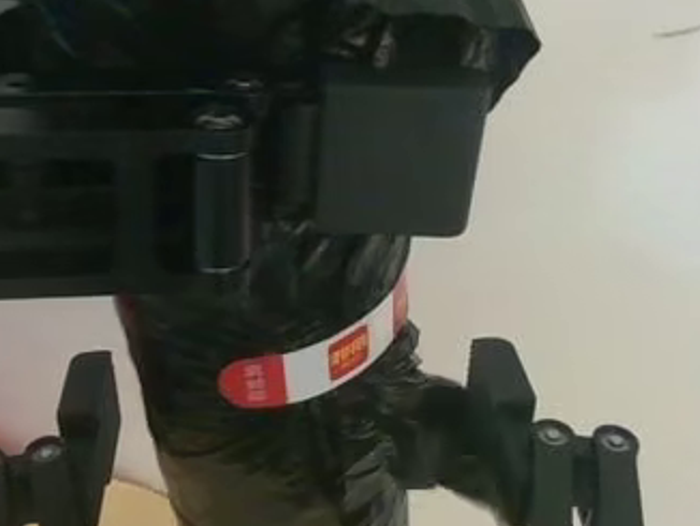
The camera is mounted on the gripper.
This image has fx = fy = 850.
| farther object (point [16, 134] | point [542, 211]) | Point [542, 211]. |
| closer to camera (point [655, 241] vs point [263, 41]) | Point [263, 41]. |
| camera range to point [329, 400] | 4.8 inches. |
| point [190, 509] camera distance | 5.6 inches. |
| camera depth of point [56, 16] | 3.4 inches. |
